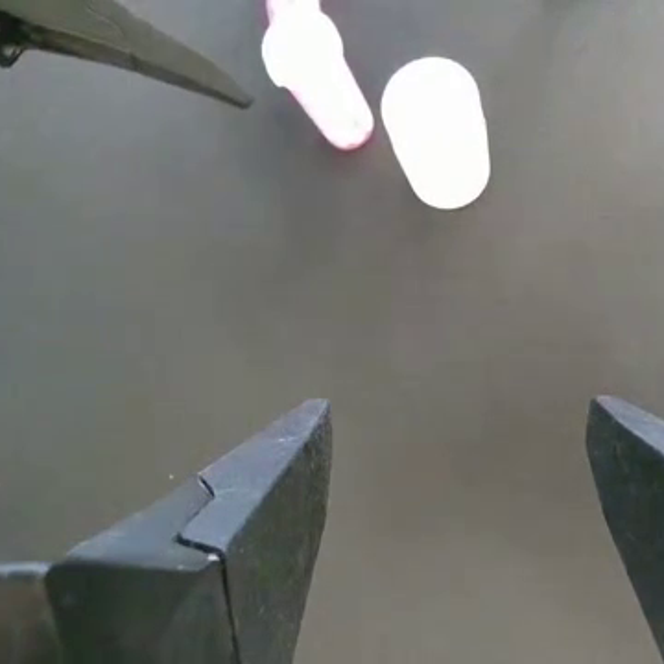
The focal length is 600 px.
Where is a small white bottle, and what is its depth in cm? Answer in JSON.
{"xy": [303, 58], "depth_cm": 19.8}
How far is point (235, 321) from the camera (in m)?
0.256
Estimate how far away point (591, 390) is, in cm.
22.9
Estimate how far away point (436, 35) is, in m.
0.259
